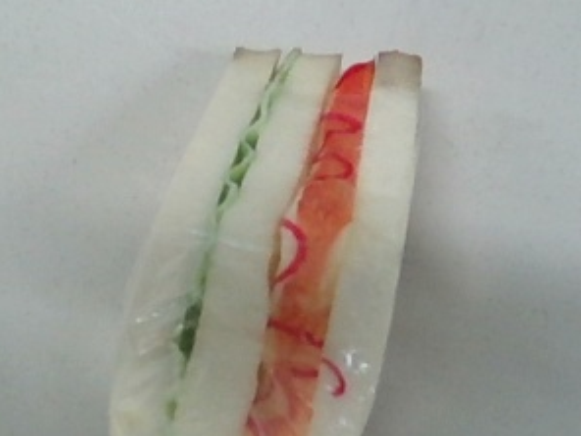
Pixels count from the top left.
**Question:** What's the distance to pixel x=542, y=87 from the camera position?
(1) 4 in
(2) 8 in
**Answer:** (2)

**Question:** what is distance of pixel x=258, y=287 to the camera
(1) 5 in
(2) 2 in
(3) 3 in
(4) 9 in
**Answer:** (1)

**Question:** Pixel x=75, y=136 nearer to the lens than pixel x=267, y=360?
(1) No
(2) Yes
**Answer:** (1)

**Question:** Q: distance between pixel x=67, y=209 and pixel x=368, y=22?
(1) 3 in
(2) 4 in
**Answer:** (2)

**Question:** distance camera pixel x=136, y=317
(1) 17 in
(2) 8 in
(3) 5 in
(4) 11 in
**Answer:** (3)

**Question:** Based on this photo, what's the distance between pixel x=258, y=287 and pixel x=136, y=317, in inches?
**Answer:** 1 in.

